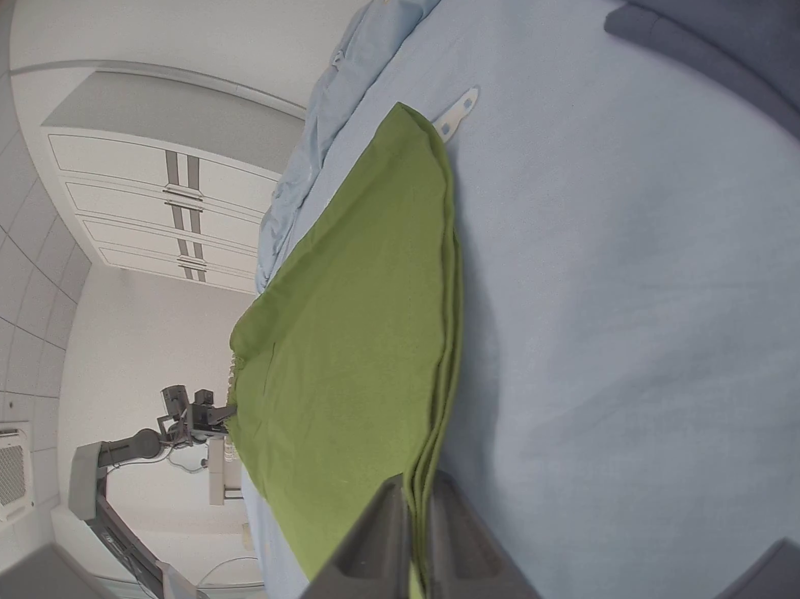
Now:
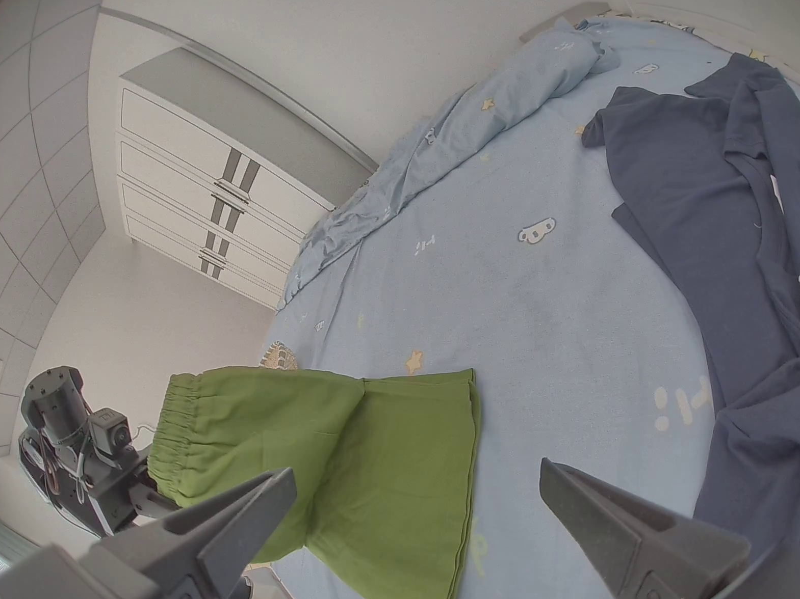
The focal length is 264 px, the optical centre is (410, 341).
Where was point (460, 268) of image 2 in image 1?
hidden
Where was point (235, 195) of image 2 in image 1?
[187, 196]
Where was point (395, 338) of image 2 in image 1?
hidden
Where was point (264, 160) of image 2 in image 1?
[201, 151]
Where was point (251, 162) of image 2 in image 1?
[189, 158]
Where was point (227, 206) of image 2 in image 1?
[184, 209]
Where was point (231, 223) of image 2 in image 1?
[195, 225]
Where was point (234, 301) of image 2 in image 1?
[228, 299]
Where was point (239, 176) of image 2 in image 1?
[184, 176]
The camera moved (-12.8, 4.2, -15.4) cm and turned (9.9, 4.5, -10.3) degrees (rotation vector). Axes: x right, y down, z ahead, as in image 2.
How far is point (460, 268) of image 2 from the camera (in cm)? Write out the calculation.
In image 1: hidden, so can't triangulate
Depth ~ 37.8 cm
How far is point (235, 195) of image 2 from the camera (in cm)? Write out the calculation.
In image 1: (187, 196)
Lens distortion: too large to triangulate
Depth ~ 127.2 cm
